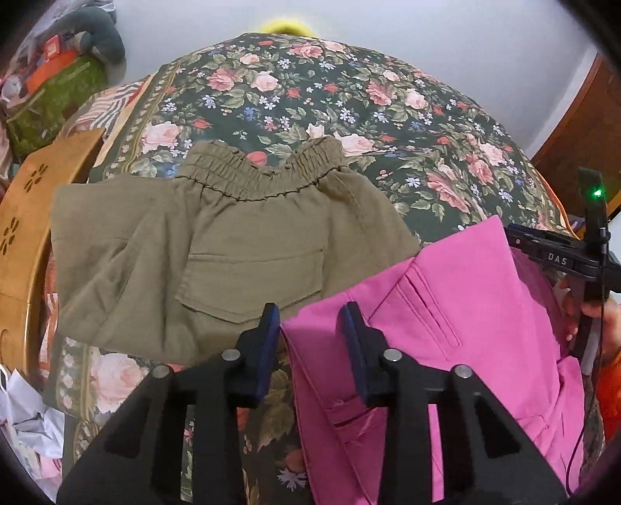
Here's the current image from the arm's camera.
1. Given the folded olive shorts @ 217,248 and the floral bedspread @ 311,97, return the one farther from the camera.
The floral bedspread.
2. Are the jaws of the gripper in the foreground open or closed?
Open
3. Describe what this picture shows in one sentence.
Black gripper jaws reach towards olive and bright pink garments on a floral-covered bed, while a hand at the right holds another black gripper device.
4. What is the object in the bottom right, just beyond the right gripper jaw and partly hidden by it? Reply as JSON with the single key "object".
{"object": "bright pink garment"}
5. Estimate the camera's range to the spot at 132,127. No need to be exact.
Roughly 226 mm.
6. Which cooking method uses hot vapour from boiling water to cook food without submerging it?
Steaming
